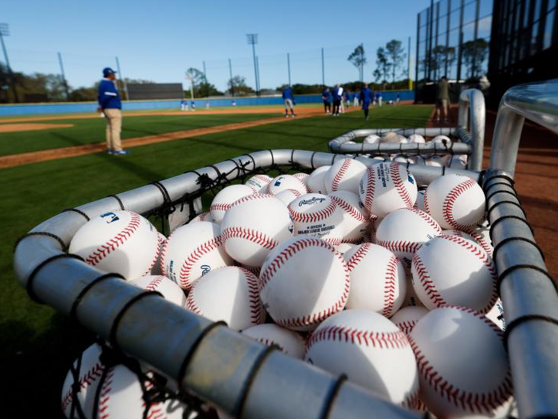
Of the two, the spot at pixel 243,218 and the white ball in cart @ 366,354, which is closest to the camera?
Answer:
It's the white ball in cart @ 366,354.
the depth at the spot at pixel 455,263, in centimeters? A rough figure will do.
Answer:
Close to 30 cm.
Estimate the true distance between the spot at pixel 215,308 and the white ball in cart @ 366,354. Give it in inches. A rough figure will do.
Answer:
They're about 5 in apart.
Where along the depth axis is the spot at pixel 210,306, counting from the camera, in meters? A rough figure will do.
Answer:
That's 0.30 m.
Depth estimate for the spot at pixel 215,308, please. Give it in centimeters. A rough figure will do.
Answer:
Its depth is about 30 cm.
